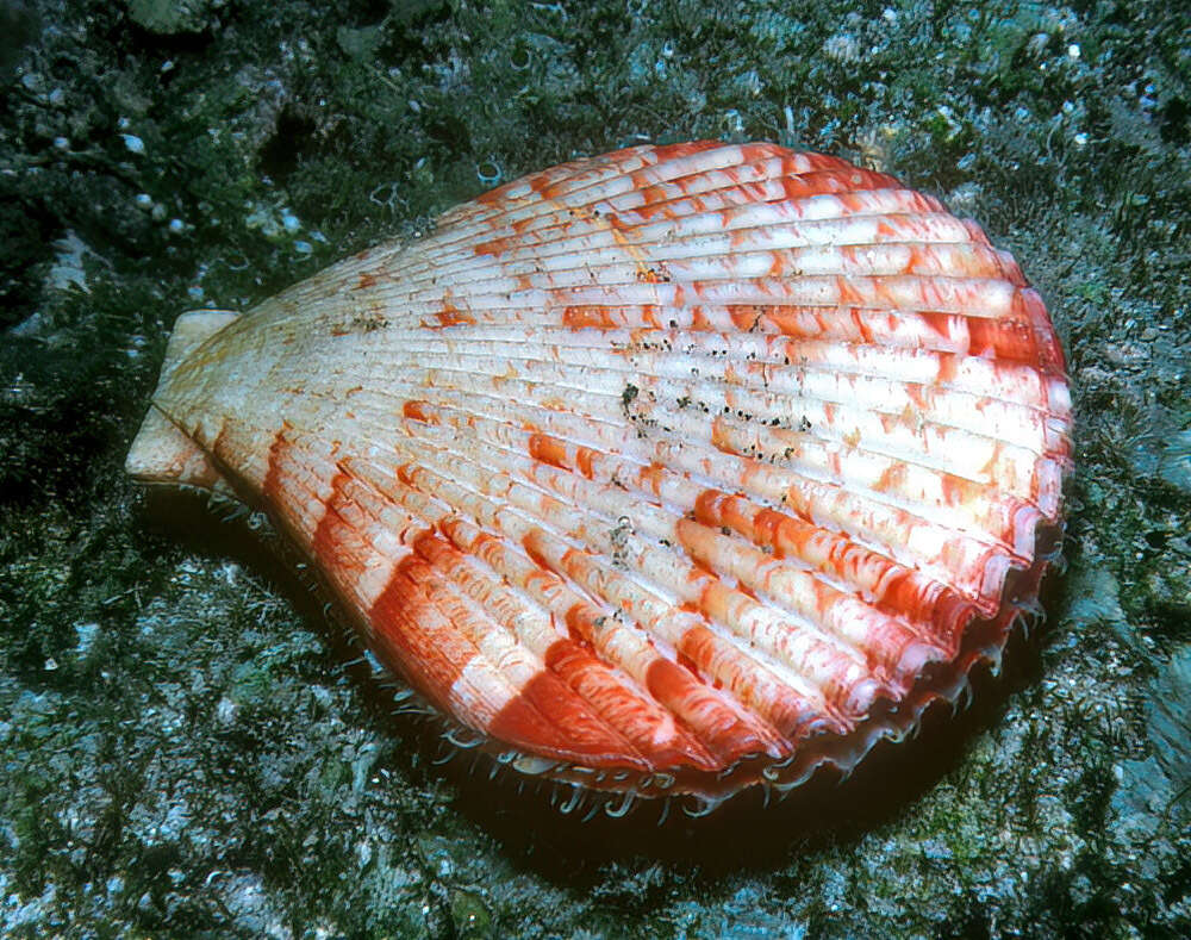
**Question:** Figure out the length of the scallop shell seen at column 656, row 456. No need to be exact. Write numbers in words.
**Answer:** seven centimetres

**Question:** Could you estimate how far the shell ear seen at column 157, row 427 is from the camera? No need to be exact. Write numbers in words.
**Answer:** ten centimetres

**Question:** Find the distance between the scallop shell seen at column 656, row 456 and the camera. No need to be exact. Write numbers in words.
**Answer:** nine centimetres

